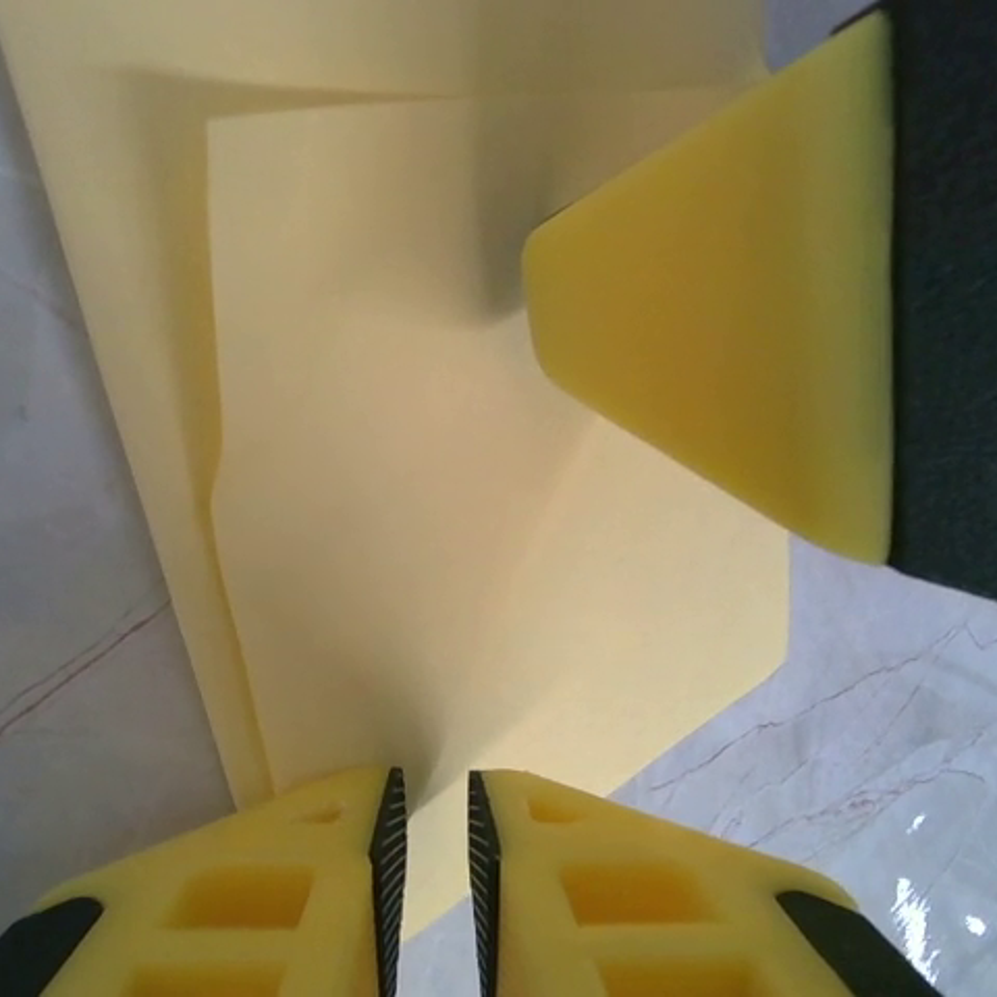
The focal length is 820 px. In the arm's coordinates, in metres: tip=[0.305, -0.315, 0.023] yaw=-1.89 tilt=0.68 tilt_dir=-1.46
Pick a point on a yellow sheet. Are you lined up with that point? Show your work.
Yellow sheet: at (474, 576)
Going straight down, the gripper lands at: (412, 792)
Offset right in the image ≈ 0.009 m
Offset up in the image ≈ 0.025 m
Image right, in the arm's axes = (cos(yaw), sin(yaw)) = (cos(-1.89), sin(-1.89)) = (-0.314, -0.949)
Image up, in the arm's axes = (-sin(yaw), cos(yaw)) = (0.949, -0.314)
Move = offset right * image right + offset up * image up = 0.009 * (-0.314, -0.949) + 0.025 * (0.949, -0.314) = (0.021, -0.016) m
Goal = tip + move = (0.305, -0.315) + (0.021, -0.016) = (0.326, -0.331) m
Length of the move = sqrt(0.021^2 + (-0.016)^2) = 0.026 m
Lined up (within 0.02 m)? 0.026 >= 0.02, so no
